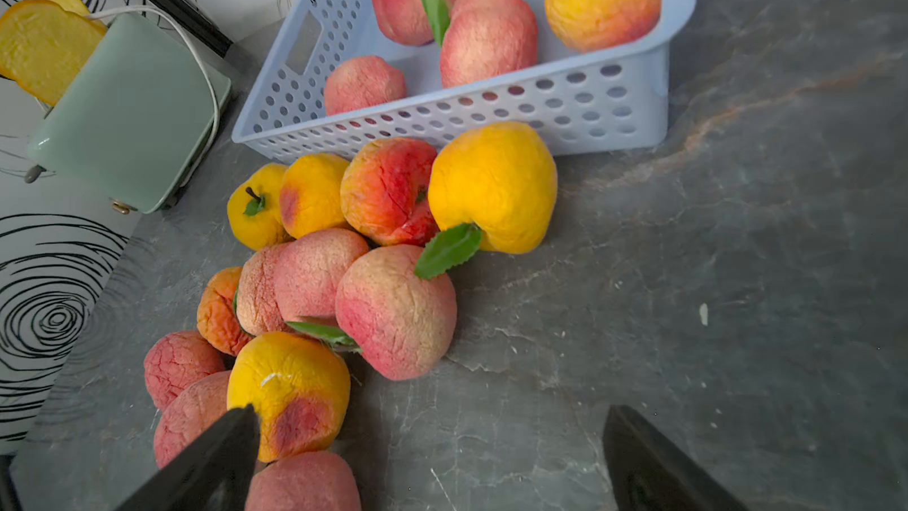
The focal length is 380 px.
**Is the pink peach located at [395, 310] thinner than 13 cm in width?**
yep

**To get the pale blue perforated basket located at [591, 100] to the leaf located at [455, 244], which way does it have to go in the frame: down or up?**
down

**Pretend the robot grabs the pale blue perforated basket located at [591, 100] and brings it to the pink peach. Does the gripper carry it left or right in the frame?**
left

